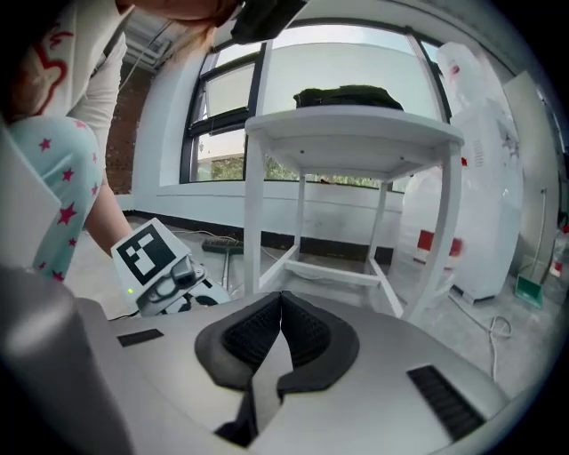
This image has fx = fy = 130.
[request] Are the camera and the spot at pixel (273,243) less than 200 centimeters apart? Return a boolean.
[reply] True
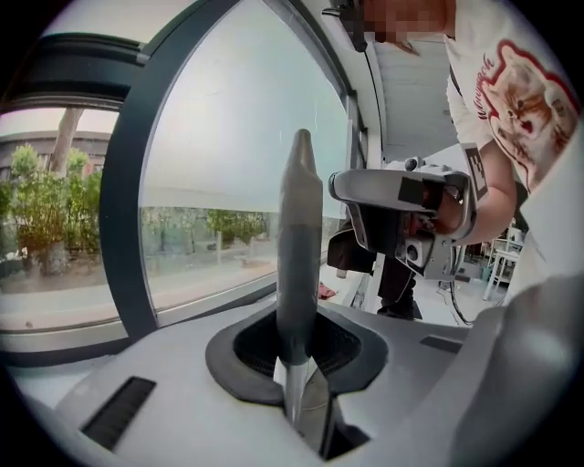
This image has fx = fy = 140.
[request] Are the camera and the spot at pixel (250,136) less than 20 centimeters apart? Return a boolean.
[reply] False
